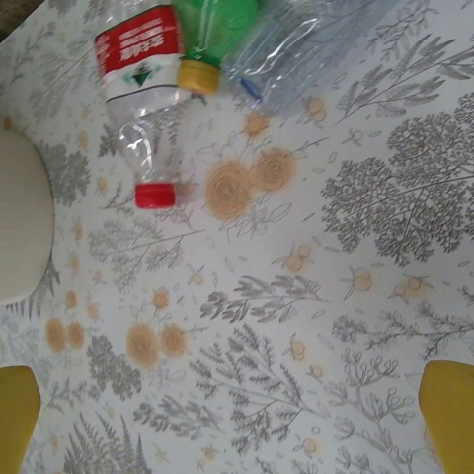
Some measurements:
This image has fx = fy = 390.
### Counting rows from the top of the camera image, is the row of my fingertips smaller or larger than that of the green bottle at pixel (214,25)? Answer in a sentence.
The row number is larger for the fingertips.

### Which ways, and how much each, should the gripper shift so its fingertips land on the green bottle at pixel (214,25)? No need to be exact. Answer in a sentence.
The move that takes the tool tip to the green bottle at pixel (214,25), in its own frame, is 1 cm to the left, 9 cm up and 22 cm forward.

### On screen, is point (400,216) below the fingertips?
No.

